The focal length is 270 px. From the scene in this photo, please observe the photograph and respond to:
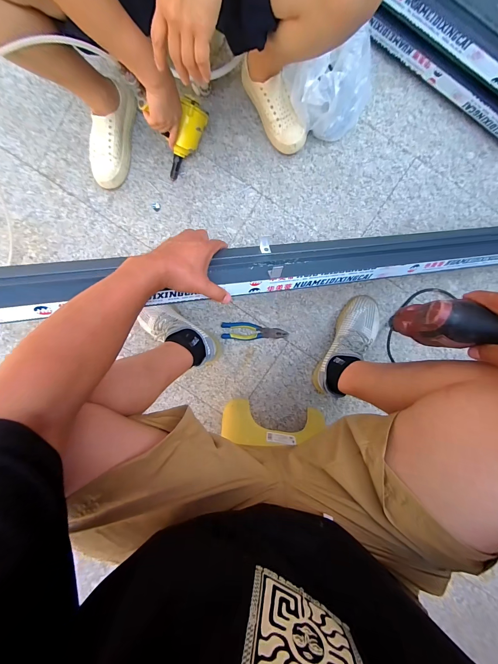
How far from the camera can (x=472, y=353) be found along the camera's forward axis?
35.3cm

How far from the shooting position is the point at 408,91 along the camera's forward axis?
28.38 inches

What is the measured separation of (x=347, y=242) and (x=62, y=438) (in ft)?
2.00

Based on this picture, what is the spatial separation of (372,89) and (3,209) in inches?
43.15

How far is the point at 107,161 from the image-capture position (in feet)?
2.36

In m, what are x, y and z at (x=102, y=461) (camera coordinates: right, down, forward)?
(-0.214, 0.189, 0.394)

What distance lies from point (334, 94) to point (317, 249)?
364mm

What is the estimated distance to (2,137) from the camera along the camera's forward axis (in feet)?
2.58

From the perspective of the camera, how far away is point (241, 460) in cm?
43.7

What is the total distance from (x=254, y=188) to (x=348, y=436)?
673 mm

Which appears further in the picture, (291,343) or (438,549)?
(291,343)

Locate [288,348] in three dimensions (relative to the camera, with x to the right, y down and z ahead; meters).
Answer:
(0.116, 0.049, 0.795)

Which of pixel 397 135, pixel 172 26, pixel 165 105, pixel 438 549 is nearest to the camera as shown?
pixel 438 549

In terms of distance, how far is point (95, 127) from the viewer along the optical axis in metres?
0.70

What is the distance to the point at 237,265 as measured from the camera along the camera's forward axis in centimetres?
50.3

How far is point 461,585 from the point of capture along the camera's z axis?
0.86 m

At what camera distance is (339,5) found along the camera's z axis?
365 mm

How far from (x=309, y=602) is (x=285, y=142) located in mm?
876

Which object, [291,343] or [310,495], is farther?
[291,343]

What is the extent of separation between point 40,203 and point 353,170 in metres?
0.91

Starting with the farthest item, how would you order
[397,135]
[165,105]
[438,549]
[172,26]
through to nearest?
[397,135]
[165,105]
[172,26]
[438,549]

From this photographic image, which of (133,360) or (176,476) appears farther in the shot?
(133,360)

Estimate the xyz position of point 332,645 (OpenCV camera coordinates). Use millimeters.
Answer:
(60, 225, 194)
